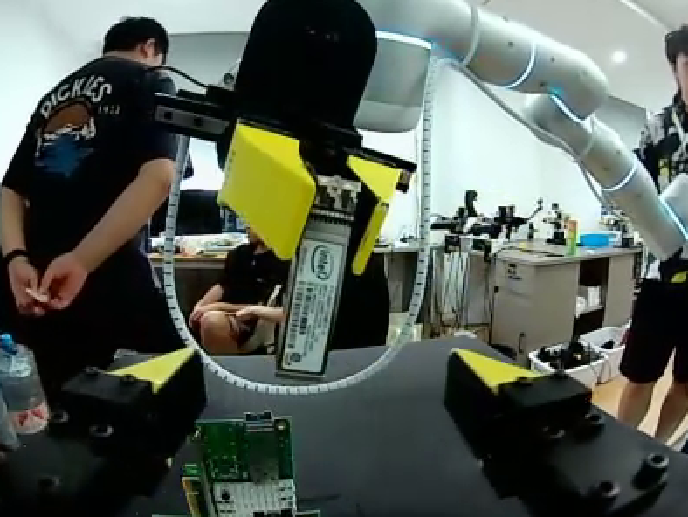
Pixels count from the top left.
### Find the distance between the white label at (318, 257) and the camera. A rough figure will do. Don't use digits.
nine centimetres

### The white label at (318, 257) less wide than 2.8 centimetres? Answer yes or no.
yes

